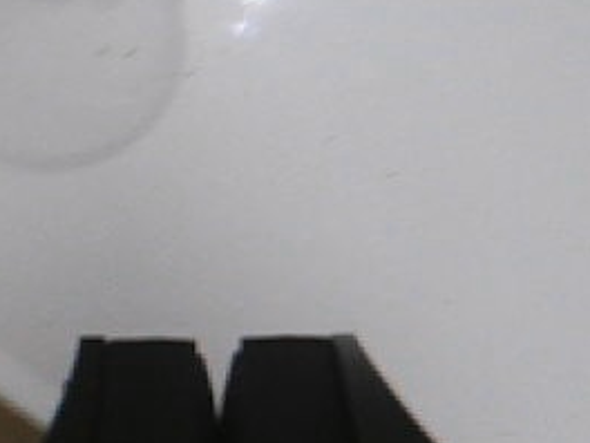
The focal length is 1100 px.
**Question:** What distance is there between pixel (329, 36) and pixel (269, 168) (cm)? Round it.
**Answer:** 6

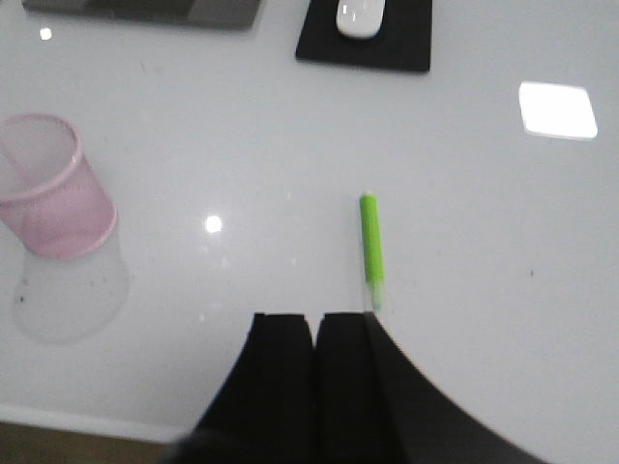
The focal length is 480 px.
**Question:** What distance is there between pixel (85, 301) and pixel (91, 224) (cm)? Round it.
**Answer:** 6

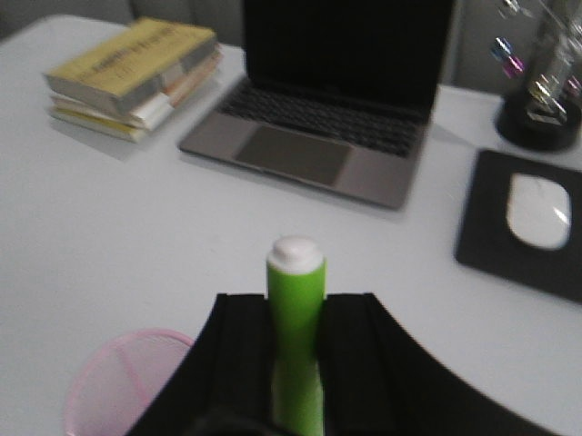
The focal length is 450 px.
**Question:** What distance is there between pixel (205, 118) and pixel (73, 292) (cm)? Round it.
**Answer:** 30

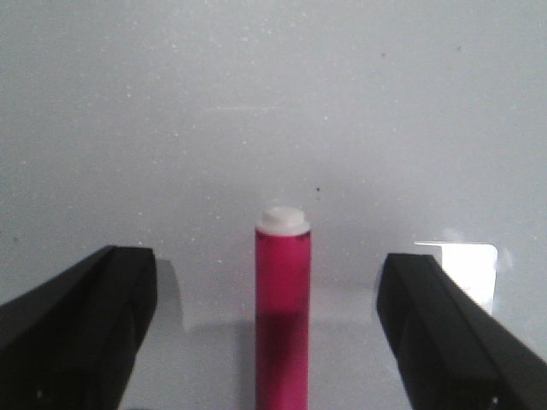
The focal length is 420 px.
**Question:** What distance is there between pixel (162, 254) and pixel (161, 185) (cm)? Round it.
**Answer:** 2

